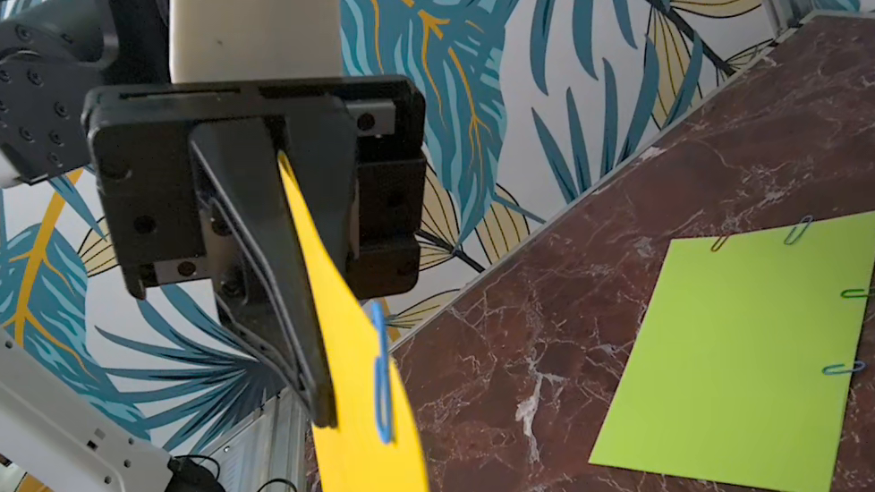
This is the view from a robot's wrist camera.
The lime green document stays put; if you carried the blue paperclip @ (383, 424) there, would you move it right or left across the image? -> right
Is the lime green document too broad to fit between fingers with a 9 centimetres opening? -> Yes.
hey, quick one: if someone slid the lime green document over to the blue paperclip, would it be getting closer to the camera or farther from it? -> closer
